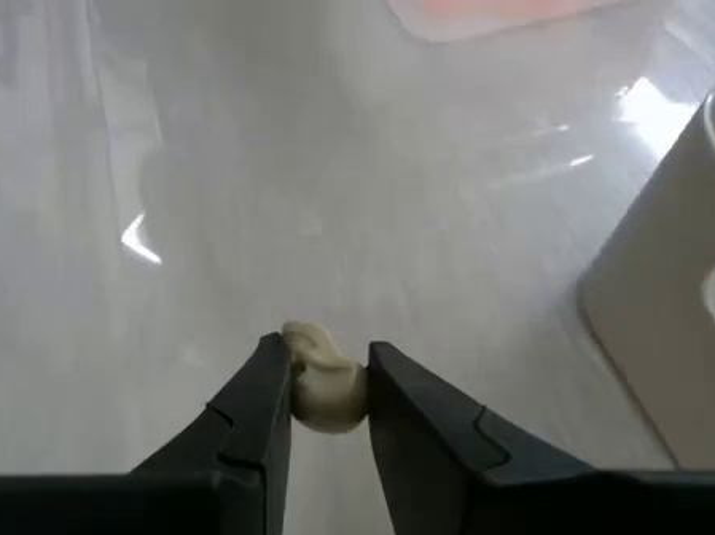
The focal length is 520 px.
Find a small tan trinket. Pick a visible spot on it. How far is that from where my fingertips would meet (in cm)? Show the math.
Where the fingertips would meet: at (342, 372), depth ≈ 10.9 cm
Small tan trinket: at (322, 387), depth ≈ 10.8 cm
Forward = object depth - fingertip depth = 10.8 - 10.9 = -0.1 cm
Right of the fingertips ≈ -0.4 cm
Down from the fingertips ≈ 0.3 cm
Straight-line distance = sqrt(forward^2 + right^2 + down^2) = sqrt((-0.1)^2 + (-0.4)^2 + 0.3^2) = 0.5 cm
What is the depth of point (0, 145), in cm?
22.8
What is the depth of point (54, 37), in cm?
26.5
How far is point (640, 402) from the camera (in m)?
0.167
